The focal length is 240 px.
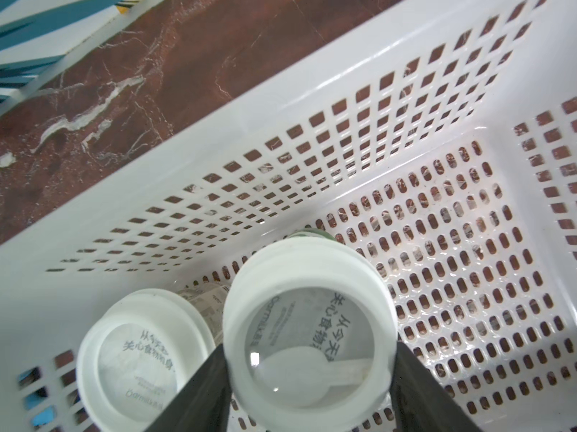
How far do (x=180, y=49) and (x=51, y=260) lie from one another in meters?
0.18

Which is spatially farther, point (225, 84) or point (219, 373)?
point (225, 84)

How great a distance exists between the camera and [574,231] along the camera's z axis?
0.435ft

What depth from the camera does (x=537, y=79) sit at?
0.12 metres

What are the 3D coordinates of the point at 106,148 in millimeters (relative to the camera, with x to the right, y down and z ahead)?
(-162, -57, 234)

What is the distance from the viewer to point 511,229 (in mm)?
156

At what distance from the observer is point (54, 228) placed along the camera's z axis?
0.375 ft

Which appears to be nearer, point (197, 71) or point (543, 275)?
point (543, 275)

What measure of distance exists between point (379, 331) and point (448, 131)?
142 millimetres

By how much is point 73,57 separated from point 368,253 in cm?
32.1

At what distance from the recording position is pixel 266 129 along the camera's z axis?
9.6cm

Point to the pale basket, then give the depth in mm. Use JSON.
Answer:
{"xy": [264, 116], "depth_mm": 92}

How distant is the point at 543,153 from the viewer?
0.13 meters

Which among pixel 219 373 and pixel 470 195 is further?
pixel 470 195

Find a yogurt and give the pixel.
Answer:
(309, 322)

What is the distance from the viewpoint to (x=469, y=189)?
162mm

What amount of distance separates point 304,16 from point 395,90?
0.14 meters

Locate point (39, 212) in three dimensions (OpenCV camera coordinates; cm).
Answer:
(-23.5, -0.3, 25.3)

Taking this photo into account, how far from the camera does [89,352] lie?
0.446ft
